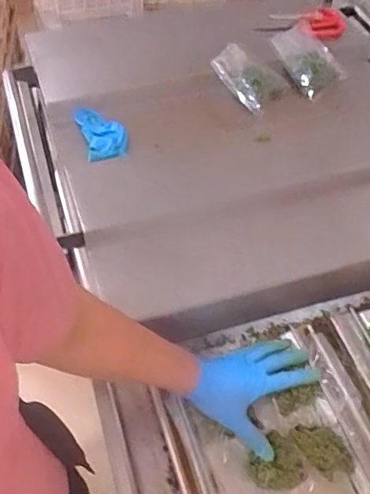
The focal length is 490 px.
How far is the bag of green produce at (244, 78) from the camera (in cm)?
89.8
